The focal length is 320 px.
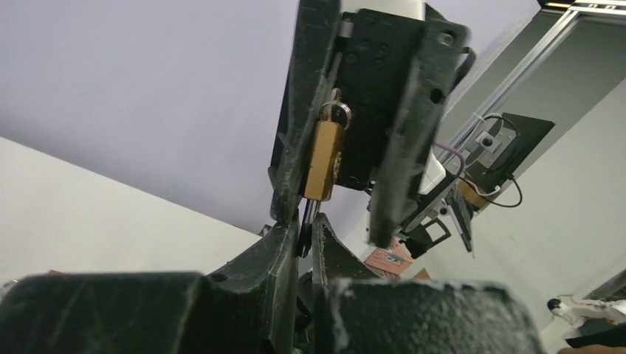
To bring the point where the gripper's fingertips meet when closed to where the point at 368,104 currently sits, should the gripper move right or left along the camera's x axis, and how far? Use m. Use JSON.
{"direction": "right", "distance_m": 0.035}

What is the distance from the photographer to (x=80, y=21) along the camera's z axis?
0.60 metres

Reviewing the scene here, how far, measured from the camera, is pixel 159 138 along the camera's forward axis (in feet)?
2.43

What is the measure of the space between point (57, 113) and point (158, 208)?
0.28 meters

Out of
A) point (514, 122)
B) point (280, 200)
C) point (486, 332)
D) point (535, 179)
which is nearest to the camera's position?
point (486, 332)

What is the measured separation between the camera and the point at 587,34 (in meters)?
2.53

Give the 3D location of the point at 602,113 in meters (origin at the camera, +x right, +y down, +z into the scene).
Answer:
(1.977, -0.468, 2.198)

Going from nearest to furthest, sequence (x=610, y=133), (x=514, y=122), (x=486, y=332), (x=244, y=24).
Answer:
(x=486, y=332)
(x=244, y=24)
(x=514, y=122)
(x=610, y=133)

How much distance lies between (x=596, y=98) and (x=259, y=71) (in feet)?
8.76

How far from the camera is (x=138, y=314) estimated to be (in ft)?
0.10

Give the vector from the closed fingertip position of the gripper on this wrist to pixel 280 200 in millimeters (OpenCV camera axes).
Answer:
(-10, -9, -21)

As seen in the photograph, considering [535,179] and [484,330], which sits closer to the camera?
[484,330]

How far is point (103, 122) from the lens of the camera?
69.8 cm

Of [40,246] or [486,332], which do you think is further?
[40,246]

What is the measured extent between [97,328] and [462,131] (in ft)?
3.06

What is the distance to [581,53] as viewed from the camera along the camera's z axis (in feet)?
8.24

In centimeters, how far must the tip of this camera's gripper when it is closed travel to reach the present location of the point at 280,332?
8.3

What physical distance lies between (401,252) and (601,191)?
5.536 feet

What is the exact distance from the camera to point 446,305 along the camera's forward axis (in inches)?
1.27

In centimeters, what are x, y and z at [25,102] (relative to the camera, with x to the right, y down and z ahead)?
(-59.7, -15.9, 64.8)

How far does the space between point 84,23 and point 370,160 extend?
0.69 metres

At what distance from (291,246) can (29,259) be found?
1.933ft

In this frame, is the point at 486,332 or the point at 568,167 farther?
the point at 568,167

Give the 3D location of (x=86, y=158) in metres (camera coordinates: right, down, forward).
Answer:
(-0.532, -0.051, 0.728)

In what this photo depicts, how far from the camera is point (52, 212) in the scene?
571mm

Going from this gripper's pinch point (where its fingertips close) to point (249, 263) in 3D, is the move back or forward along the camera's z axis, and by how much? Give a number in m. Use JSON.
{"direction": "back", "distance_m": 0.065}

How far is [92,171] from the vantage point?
0.70 m
